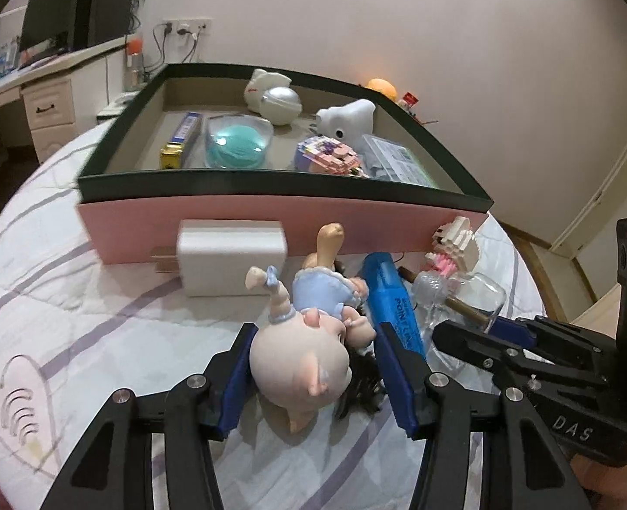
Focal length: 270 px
camera-to-white charger at [230, 261] distance: 5 in
the pink box at [379, 223] distance from lens: 6 in
range to the blue highlighter at [391, 304]: 6 in
the doll at [299, 365] vs pixel [528, 237] nearer camera: the doll at [299, 365]
estimated depth of pixel [525, 362]: 3 in
pixel [250, 360] depth (from camera): 4 in
depth to pixel [293, 52]: 38 in
